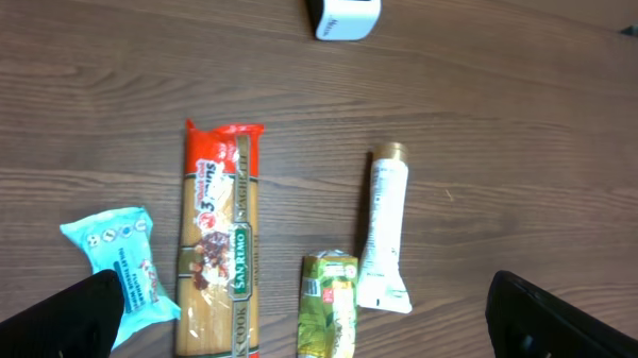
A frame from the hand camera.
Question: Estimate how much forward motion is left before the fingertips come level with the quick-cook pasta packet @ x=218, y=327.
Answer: I'd say 16.5 centimeters.

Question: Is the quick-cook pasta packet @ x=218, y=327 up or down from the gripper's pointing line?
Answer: The gripper should go down.

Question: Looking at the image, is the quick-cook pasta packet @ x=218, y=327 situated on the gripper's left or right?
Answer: Left, that's it.

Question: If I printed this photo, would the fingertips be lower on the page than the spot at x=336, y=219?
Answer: Yes.

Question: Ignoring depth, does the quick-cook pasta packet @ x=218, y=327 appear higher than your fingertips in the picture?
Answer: No.

